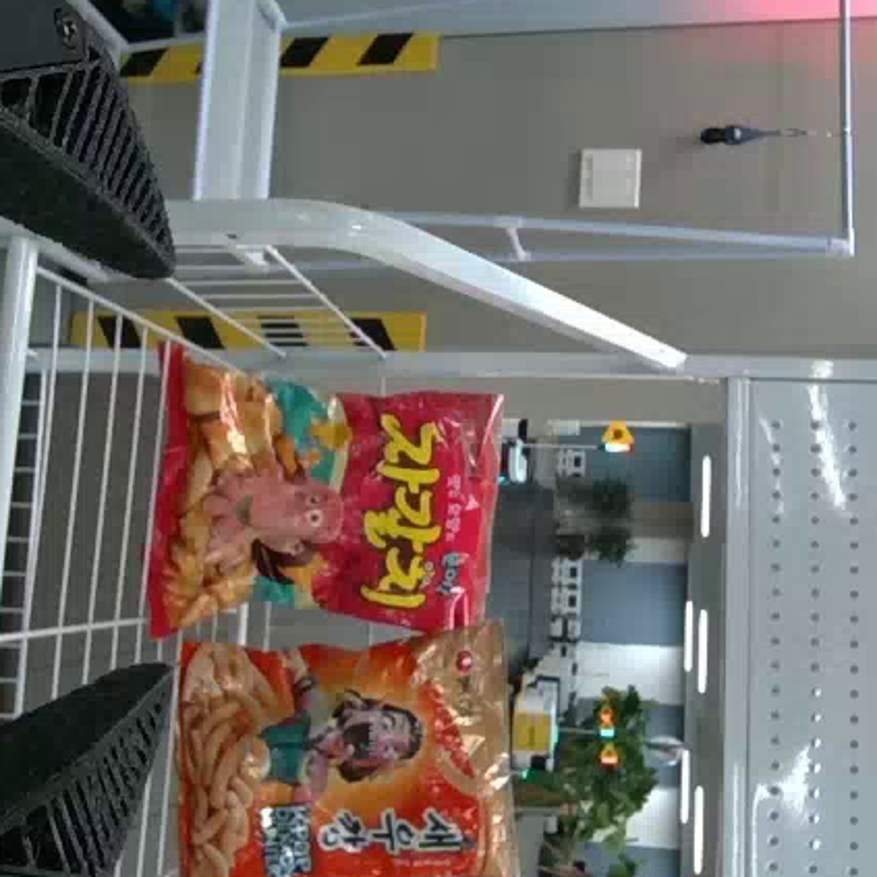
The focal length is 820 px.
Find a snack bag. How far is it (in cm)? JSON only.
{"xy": [334, 766], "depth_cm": 51.0}
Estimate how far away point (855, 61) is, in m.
1.597
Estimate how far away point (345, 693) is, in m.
0.514
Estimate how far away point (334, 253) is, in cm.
168.2
